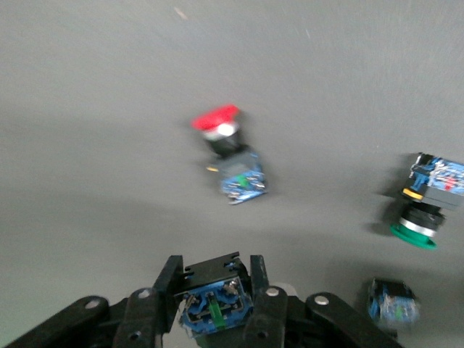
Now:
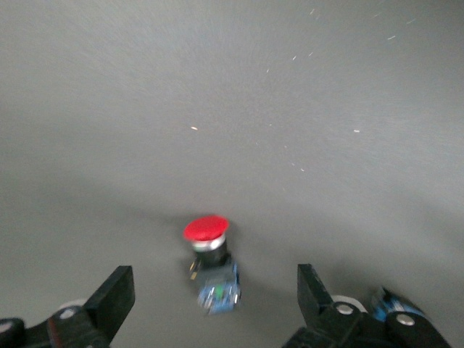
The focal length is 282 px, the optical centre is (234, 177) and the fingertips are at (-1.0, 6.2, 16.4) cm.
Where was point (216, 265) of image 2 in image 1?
[233, 154]
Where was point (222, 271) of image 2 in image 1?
[240, 159]
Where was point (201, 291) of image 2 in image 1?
[222, 182]
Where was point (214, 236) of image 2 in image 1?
[225, 121]
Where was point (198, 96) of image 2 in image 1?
out of view
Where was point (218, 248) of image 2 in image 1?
[232, 135]
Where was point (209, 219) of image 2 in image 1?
[216, 109]
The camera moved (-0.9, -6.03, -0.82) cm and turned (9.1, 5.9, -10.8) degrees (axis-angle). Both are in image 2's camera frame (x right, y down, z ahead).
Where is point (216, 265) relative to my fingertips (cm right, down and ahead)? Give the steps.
In image 1: (233, 154)
Lens distortion: small
Without the rotation = (233, 154) rotated by (-9.1, -5.9, 10.8) degrees = (204, 196)
Shift in y = 196 − 265 = -69 px
Pixels from centre = 196 − 177 = 19 px
Depth = (focal length × move down − pixels from centre × move ahead) ÷ shift = (282 × (-6.03) − 19 × (-0.82)) ÷ (-69) = (-1700.46 − (-15.58)) ÷ (-69) = -1684.88 ÷ (-69) = 24.4 cm
Right of the camera = (x − centre x) × depth ÷ focal length = (216 − 234) × 24.4 ÷ 282 = -1.6 cm
Down from the camera = (y − centre y) × depth ÷ focal length = (265 − 177) × 24.4 ÷ 282 = 7.6 cm
From the fingertips = (right, down, depth) − fingertips = (-1.6, 7.6, 24.4) − (-1.0, 6.2, 16.4) = (-0.6, 1.4, 8.0) cm
Between the fingers? no
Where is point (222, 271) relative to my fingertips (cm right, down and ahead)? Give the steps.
In image 1: (240, 159)
Lens distortion: small
Without the rotation = (240, 159) rotated by (-9.1, -5.9, 10.8) degrees = (210, 202)
Shift in y = 202 − 271 = -69 px
Pixels from centre = 202 − 177 = 25 px
Depth = (focal length × move down − pixels from centre × move ahead) ÷ shift = (282 × (-6.03) − 25 × (-0.82)) ÷ (-69) = (-1700.46 − (-20.5)) ÷ (-69) = -1679.96 ÷ (-69) = 24.3 cm
Right of the camera = (x − centre x) × depth ÷ focal length = (222 − 234) × 24.3 ÷ 282 = -1.0 cm
Down from the camera = (y − centre y) × depth ÷ focal length = (271 − 177) × 24.3 ÷ 282 = 8.1 cm
From the fingertips = (right, down, depth) − fingertips = (-1.0, 8.1, 24.3) − (-1.0, 6.2, 16.4) = (0.0, 1.9, 7.9) cm
Between the fingers? no
